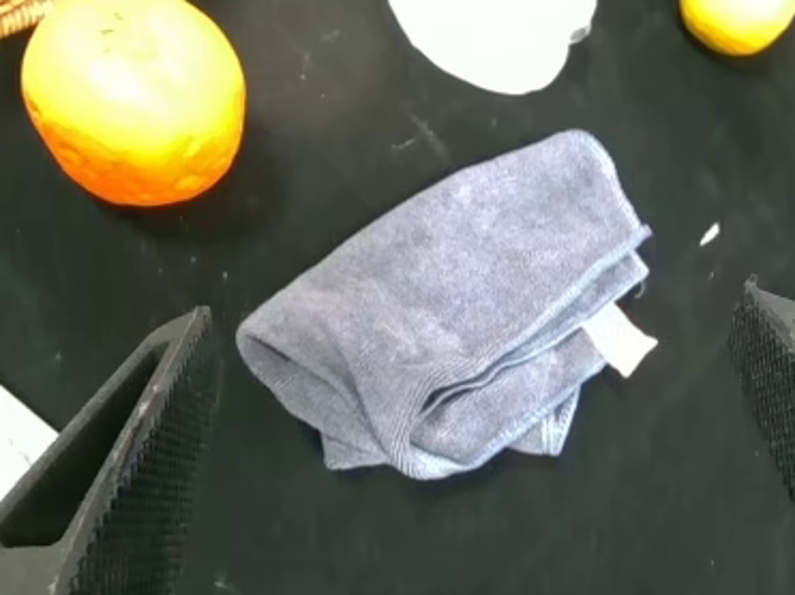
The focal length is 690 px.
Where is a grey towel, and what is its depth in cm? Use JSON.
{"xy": [421, 347], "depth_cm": 25.3}
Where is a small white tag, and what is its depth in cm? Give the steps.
Position in the image: (626, 345)
Edges: (596, 315), (640, 358)
Apparent size = √((640 - 596)² + (358 - 315)²) = 62 px
Physical size ≈ 2.7 cm
Distance from the camera = focal length · physical size / apparent size = 690 · 2.7 / 62 = 30.0 cm
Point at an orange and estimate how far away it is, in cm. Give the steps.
Position in the image: (136, 88)
Edges: (24, 94), (245, 94)
Apparent size = 245 - 24 = 221 px
Physical size ≈ 6.8 cm
Distance from the camera = focal length · physical size / apparent size = 690 · 6.8 / 221 = 21.2 cm
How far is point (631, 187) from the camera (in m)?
0.36
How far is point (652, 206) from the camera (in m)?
0.36
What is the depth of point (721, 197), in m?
0.39
